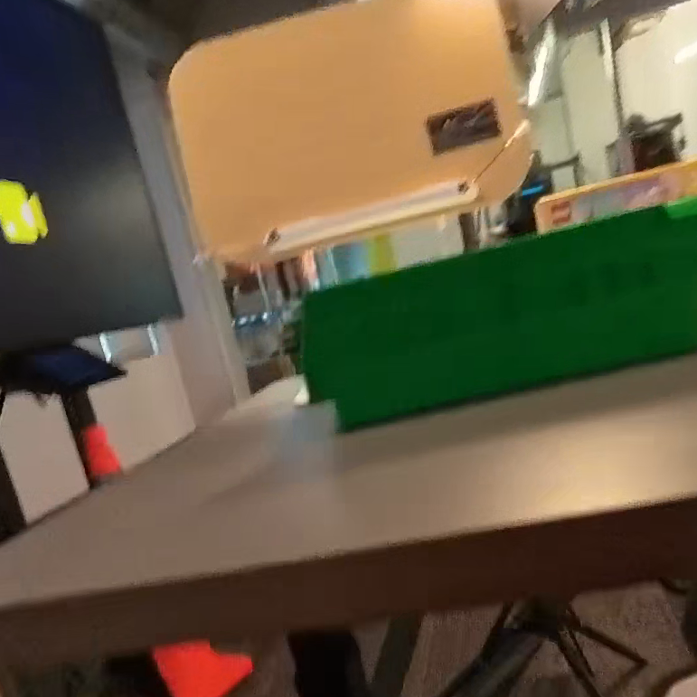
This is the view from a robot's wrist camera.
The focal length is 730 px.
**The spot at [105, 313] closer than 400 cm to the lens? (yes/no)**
Yes

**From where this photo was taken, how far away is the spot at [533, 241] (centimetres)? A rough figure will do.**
51 cm

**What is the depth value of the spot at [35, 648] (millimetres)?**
300 mm

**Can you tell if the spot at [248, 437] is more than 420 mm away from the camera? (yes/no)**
Yes

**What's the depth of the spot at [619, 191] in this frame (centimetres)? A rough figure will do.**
83 cm

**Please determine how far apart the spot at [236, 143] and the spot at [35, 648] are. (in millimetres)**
598 mm

